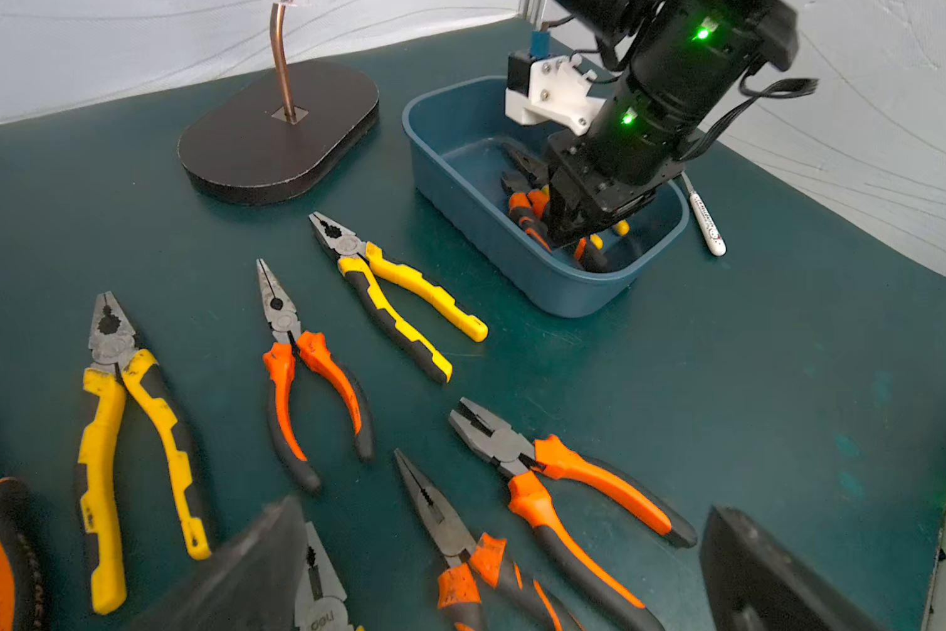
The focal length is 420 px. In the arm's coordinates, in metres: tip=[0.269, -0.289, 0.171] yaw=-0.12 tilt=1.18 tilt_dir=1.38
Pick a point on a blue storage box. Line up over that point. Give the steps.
Blue storage box: pixel (463, 189)
Spot straight below the gripper: (451, 610)
Error right in the picture ≈ -0.014 m (measured in the arm's xy plane; from this camera angle, the point appears right of the landing spot)
Error up in the picture ≈ 0.243 m
Picture right, in the arm's axes = (cos(yaw), sin(yaw)) = (cos(-0.12), sin(-0.12)) = (0.993, -0.120)
Picture up, in the arm's axes = (-sin(yaw), cos(yaw)) = (0.120, 0.993)
Move = error right * picture right + error up * picture up = -0.014 * (0.993, -0.120) + 0.243 * (0.120, 0.993) = (0.015, 0.243) m
Target = tip + move = (0.269, -0.289) + (0.015, 0.243) = (0.284, -0.046) m
Length of the move = sqrt(0.015^2 + 0.243^2) = 0.243 m
Lined up before the move (within 0.02 m)? 0.243 >= 0.02, so no
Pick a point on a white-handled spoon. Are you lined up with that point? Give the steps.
White-handled spoon: pixel (703, 222)
Spot straight below the gripper: (451, 610)
Error right in the picture ≈ 0.238 m
Error up in the picture ≈ 0.315 m
Picture right, in the arm's axes = (cos(yaw), sin(yaw)) = (cos(-0.12), sin(-0.12)) = (0.993, -0.120)
Picture up, in the arm's axes = (-sin(yaw), cos(yaw)) = (0.120, 0.993)
Move = error right * picture right + error up * picture up = 0.238 * (0.993, -0.120) + 0.315 * (0.120, 0.993) = (0.274, 0.284) m
Target = tip + move = (0.269, -0.289) + (0.274, 0.284) = (0.543, -0.005) m
Length of the move = sqrt(0.274^2 + 0.284^2) = 0.395 m
Lined up (within 0.02 m)? 0.395 >= 0.02, so no
